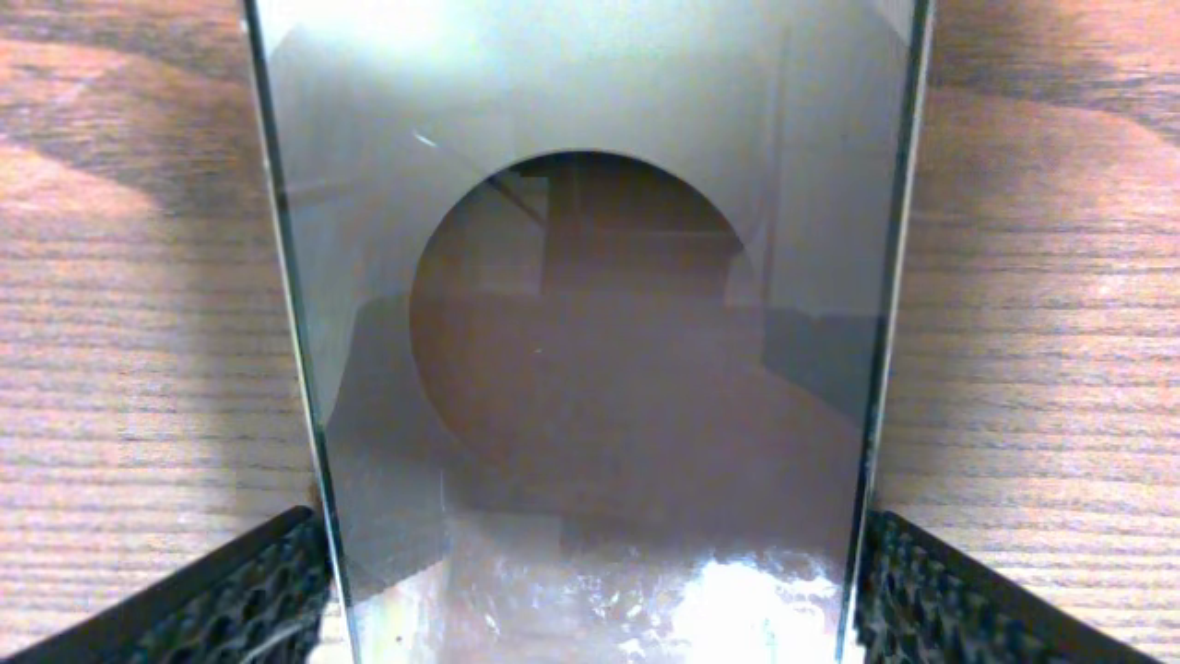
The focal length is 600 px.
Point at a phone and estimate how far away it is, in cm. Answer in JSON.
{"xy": [592, 181], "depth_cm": 7.5}
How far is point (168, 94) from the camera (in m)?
0.08
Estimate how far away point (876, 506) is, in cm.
9.4
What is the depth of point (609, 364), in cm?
8.2
